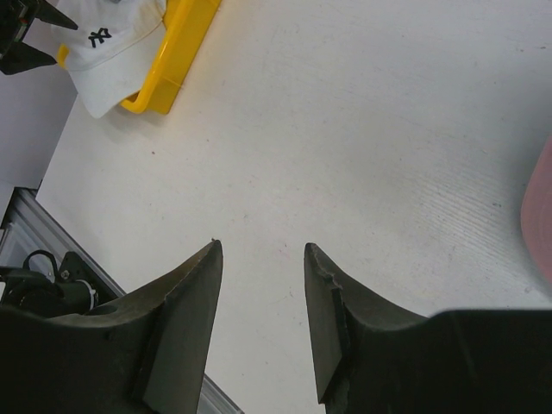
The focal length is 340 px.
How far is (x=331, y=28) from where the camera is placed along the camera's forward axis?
1.317 feet

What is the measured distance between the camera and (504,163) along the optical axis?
0.31 m

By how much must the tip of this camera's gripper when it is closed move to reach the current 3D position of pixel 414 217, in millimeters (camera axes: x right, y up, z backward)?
(145, 11, -189)

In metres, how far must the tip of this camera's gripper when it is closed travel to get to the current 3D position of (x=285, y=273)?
0.26

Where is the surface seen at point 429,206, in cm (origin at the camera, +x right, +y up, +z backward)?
(15.1, 0.6, -33.3)

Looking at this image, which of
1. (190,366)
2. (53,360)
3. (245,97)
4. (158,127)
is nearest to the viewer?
(53,360)

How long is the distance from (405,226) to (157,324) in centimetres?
31.3

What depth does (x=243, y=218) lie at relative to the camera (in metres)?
0.43

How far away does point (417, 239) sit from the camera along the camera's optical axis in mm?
335

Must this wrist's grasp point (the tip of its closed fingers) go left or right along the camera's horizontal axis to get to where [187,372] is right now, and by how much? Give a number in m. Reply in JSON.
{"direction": "left", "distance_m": 0.018}

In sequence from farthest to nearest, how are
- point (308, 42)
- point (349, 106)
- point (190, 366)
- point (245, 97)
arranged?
1. point (245, 97)
2. point (308, 42)
3. point (349, 106)
4. point (190, 366)

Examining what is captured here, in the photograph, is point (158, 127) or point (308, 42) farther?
point (158, 127)

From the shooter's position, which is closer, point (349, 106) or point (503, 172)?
point (503, 172)

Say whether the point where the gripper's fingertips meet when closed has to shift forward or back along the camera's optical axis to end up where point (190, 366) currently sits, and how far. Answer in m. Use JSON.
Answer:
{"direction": "back", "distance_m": 0.053}

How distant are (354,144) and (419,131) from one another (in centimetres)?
6.7

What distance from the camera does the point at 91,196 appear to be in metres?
0.58

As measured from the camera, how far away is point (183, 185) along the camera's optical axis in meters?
0.49

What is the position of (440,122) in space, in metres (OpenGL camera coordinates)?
(0.164, 0.089, -0.335)

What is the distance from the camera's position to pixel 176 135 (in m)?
0.50

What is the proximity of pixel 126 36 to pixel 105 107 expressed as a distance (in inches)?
4.23

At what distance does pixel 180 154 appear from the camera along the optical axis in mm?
495

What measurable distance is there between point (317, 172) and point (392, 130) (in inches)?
3.62

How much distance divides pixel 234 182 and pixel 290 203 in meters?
0.09

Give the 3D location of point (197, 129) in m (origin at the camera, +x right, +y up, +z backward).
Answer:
(-0.112, 0.118, -0.484)

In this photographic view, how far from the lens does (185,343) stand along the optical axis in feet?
0.30

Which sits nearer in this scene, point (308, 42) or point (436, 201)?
point (436, 201)

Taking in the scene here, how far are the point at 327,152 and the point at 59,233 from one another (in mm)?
524
